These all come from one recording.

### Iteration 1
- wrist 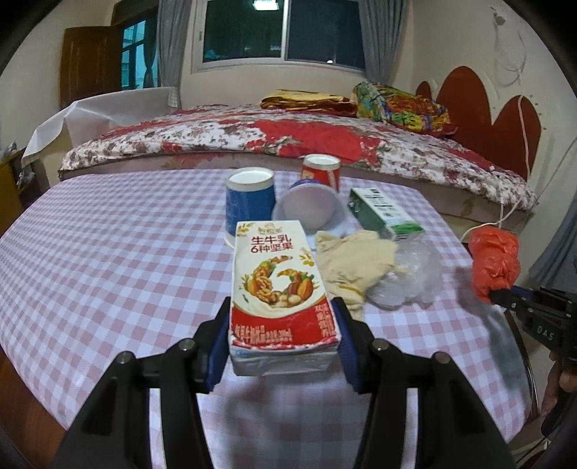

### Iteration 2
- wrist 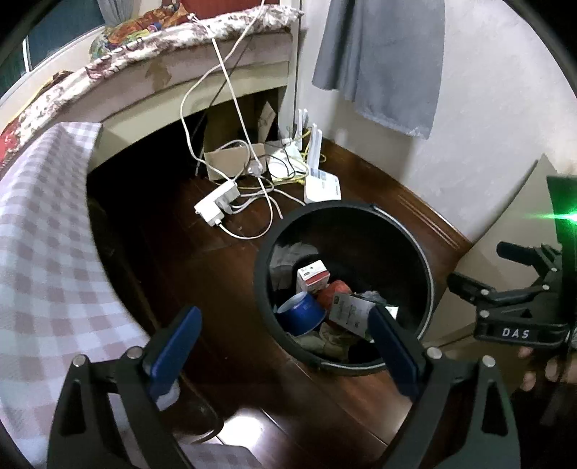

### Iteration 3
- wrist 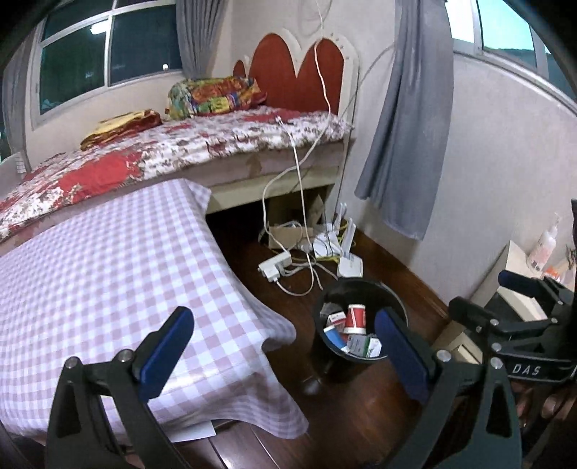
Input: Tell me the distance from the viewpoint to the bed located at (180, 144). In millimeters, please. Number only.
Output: 556
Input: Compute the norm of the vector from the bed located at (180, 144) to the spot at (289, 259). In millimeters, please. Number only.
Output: 576
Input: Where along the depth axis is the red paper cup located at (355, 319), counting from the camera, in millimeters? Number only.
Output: 552
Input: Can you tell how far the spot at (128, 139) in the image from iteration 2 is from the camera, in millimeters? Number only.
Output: 394
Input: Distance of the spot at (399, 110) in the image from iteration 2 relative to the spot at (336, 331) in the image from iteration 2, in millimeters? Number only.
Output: 422
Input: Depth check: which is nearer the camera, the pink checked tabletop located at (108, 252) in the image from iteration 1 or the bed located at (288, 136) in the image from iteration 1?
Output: pink checked tabletop
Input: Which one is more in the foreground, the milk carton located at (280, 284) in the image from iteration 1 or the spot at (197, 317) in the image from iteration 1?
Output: milk carton located at (280, 284) in the image from iteration 1
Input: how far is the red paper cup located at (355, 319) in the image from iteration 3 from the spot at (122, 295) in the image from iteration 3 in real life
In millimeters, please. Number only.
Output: 538
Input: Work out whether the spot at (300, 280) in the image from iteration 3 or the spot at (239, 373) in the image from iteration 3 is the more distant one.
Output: spot at (300, 280) in the image from iteration 3
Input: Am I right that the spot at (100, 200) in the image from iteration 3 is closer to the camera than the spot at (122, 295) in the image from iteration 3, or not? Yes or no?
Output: no
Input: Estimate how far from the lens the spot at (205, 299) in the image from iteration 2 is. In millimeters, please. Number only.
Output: 476
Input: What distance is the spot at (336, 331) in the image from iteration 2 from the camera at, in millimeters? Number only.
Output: 360
